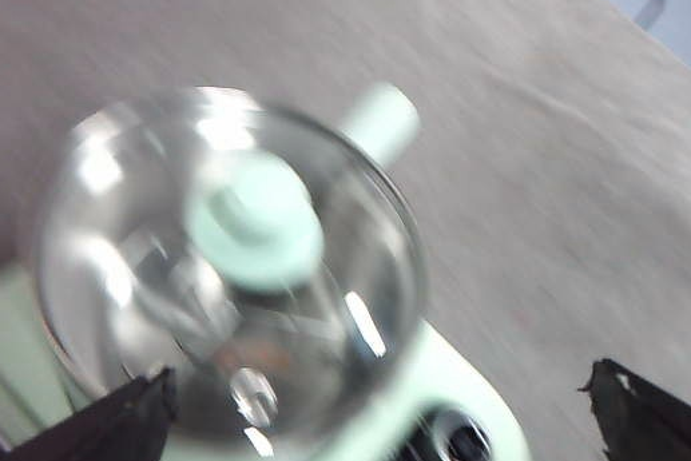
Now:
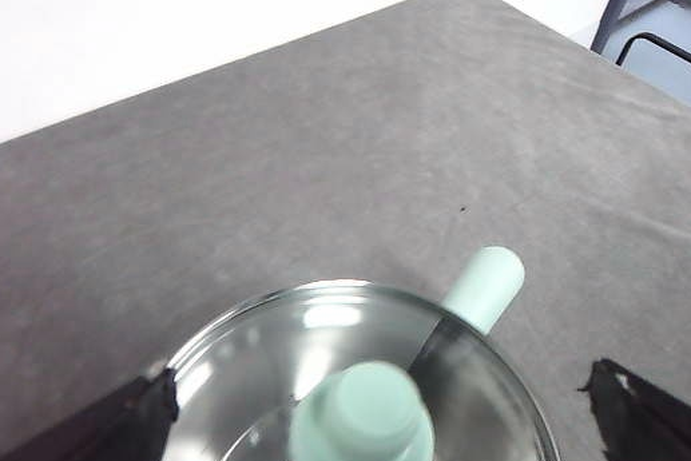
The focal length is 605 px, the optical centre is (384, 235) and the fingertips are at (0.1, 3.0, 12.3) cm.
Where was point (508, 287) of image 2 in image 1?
[402, 129]
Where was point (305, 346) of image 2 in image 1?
[202, 159]
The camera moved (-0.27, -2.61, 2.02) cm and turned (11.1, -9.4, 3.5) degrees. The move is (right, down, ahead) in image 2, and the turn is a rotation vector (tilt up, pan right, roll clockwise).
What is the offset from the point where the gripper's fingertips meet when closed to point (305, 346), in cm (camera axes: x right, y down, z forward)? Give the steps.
In image 1: (202, 159)
Lens distortion: small
Corrected for the turn = (202, 159) rotated by (-11.1, 9.4, -3.5) degrees = (306, 285)
Shift in y = 285 - 346 = -61 px
Pixels from centre = 285 - 235 = 50 px
Depth = (focal length * move down - pixels from centre * move ahead) / shift = (605 * (-2.61) - 50 * 2.02) / (-61) = (-1579.05 - 101) / (-61) = -1680.05 / (-61) = 27.5 cm
Right of the camera = (x - centre x) * depth / focal length = (305 - 384) * 27.5 / 605 = -3.6 cm
Down from the camera = (y - centre y) * depth / focal length = (346 - 235) * 27.5 / 605 = 5.0 cm
Offset = (right, down, depth) - fingertips = (-3.6, 5.0, 27.5) - (0.1, 3.0, 12.3) = (-3.7, 2.0, 15.2) cm
Would the fingertips close on that exact spot? no
